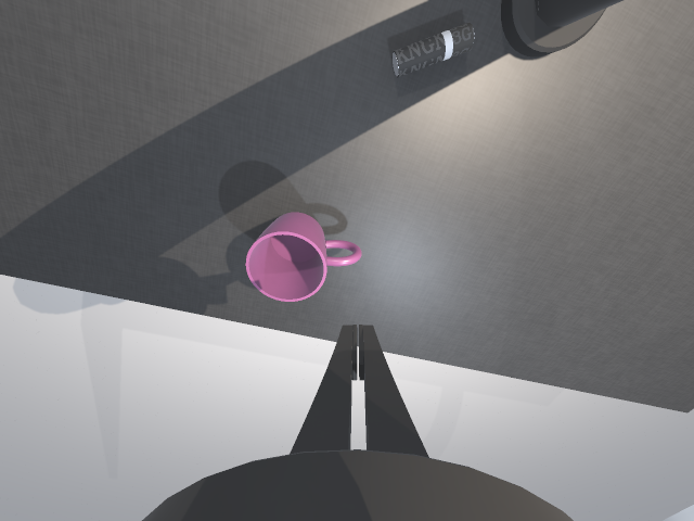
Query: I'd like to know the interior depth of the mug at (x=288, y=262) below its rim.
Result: 7.8 centimeters.
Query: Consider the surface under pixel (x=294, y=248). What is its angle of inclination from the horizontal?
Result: 0 deg.
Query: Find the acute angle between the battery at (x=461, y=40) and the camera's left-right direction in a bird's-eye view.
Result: 18 deg.
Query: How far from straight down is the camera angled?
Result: 27 deg.
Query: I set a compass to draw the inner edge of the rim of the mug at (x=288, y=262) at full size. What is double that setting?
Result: 7.5 centimeters.
